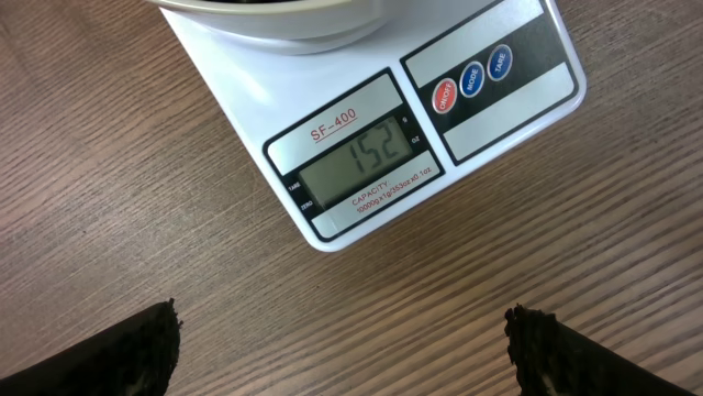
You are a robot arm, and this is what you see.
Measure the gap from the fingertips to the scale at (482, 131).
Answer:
0.114 meters
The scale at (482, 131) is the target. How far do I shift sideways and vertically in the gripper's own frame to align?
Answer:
0.061 meters to the right and 0.027 meters up
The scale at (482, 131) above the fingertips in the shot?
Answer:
yes
